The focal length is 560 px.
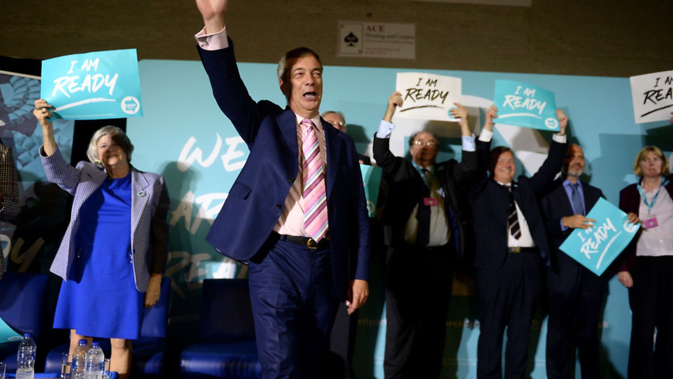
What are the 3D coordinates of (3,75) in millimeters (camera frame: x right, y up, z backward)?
(-2545, 872, -4272)

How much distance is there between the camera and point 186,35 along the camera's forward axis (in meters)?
5.39

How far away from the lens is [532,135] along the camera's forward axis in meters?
4.53

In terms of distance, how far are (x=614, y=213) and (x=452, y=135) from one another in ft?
4.32

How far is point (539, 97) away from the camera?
4108 millimetres

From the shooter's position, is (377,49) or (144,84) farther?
(377,49)

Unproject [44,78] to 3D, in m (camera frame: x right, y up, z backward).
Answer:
(-1.60, 0.61, -3.06)

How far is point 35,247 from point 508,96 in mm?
3691

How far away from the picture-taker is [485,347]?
3.87 metres

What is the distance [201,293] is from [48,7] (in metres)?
3.35

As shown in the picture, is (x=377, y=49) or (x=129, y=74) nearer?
(x=129, y=74)

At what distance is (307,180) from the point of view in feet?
6.99

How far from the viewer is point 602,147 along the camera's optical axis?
178 inches

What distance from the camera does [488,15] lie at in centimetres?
557

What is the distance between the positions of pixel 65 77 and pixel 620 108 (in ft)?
13.3

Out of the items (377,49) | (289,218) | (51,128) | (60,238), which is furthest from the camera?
(377,49)

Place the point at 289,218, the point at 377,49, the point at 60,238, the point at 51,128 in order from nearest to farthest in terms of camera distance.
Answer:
the point at 289,218 → the point at 51,128 → the point at 60,238 → the point at 377,49

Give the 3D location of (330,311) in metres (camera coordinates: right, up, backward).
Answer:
(-0.02, -0.46, -2.14)

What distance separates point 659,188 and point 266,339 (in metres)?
3.55

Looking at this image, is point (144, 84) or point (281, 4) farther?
point (281, 4)

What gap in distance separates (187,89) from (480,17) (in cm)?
302

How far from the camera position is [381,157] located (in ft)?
12.8

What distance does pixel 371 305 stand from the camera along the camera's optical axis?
4233 mm
